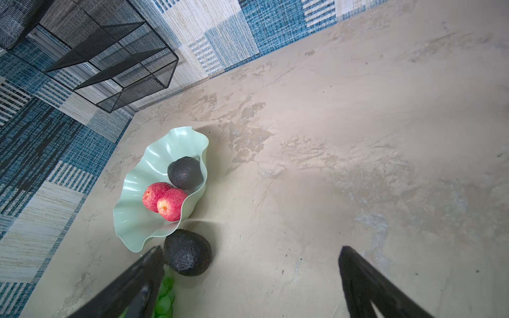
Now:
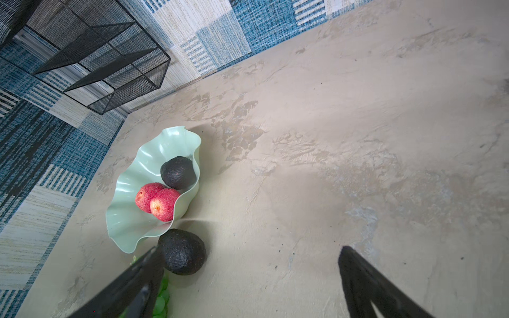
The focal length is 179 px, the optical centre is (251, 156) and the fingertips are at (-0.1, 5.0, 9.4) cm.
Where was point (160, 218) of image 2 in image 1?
[167, 218]
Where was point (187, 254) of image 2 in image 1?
[194, 256]
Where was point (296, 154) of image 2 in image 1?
[304, 158]
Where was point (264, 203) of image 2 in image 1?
[271, 206]
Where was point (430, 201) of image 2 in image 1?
[444, 211]
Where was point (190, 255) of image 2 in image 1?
[196, 257]
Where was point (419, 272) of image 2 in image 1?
[432, 284]
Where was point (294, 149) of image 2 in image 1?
[303, 153]
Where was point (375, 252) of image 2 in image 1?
[385, 261]
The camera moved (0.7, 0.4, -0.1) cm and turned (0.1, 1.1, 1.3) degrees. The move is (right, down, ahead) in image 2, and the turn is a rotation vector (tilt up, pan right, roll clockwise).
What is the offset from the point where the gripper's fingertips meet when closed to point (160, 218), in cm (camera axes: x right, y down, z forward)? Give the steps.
Same point in image 1: (167, 218)
Lens distortion: small
Corrected for the turn = (167, 218) rotated by (-0.1, -1.1, -1.3) degrees = (164, 221)
Disparity in x = 164 - 160 = 4 px, too small to triangulate
Depth ≈ 30.5 cm
Right of the camera ≈ -15.5 cm
Down from the camera ≈ 9.8 cm
From the fingertips = (right, down, depth) - fingertips = (-15.5, 9.8, 30.5) - (-0.1, 5.0, 9.4) = (-15.4, 4.8, 21.1) cm
Would closing now pinch that exact spot? no
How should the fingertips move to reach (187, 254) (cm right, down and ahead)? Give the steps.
Same point in image 1: (194, 256)
Lens distortion: small
Corrected for the turn = (194, 256) rotated by (-0.1, -1.1, -1.3) degrees = (192, 258)
Disparity in x = 192 - 187 = 5 px, too small to triangulate
Depth ≈ 24.2 cm
Right of the camera ≈ -8.6 cm
Down from the camera ≈ 12.4 cm
From the fingertips = (right, down, depth) - fingertips = (-8.6, 12.4, 24.2) - (-0.1, 5.0, 9.4) = (-8.5, 7.4, 14.8) cm
Would closing now pinch that exact spot? no
